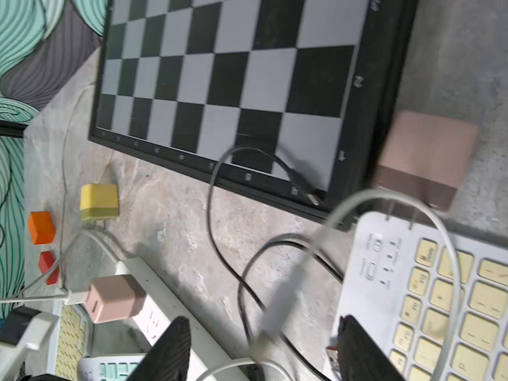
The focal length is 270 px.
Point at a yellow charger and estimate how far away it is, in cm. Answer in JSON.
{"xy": [98, 194], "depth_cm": 35.8}
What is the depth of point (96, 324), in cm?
39.7
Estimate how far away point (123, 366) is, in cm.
30.8
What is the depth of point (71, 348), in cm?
44.1
